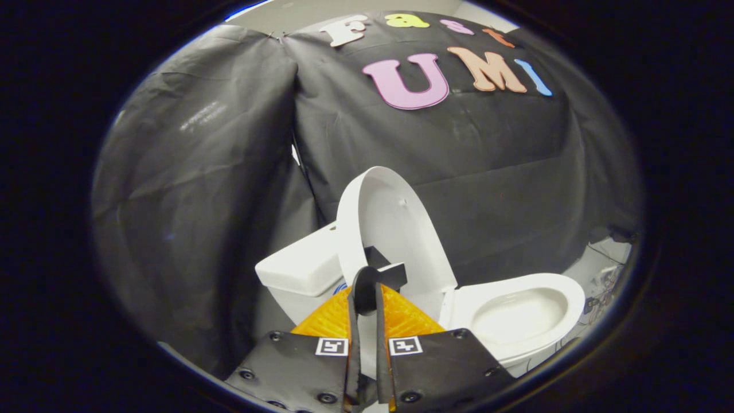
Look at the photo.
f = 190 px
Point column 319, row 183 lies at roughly 24.6 in from the camera.
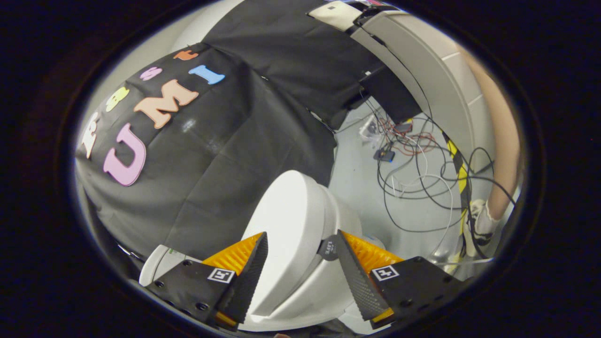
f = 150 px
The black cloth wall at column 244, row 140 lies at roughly 30.4 in from the camera.
